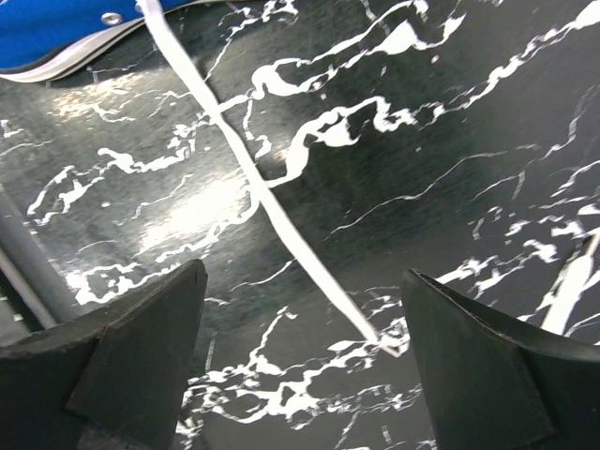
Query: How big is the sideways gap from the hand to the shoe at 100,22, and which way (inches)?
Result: 3.6 inches left
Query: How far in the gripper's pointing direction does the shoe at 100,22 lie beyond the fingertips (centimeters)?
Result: 10.0 centimeters
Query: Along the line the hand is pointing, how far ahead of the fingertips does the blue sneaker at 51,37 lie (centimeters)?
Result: 9.3 centimeters
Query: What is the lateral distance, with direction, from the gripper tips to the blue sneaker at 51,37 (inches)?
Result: 4.5 inches left
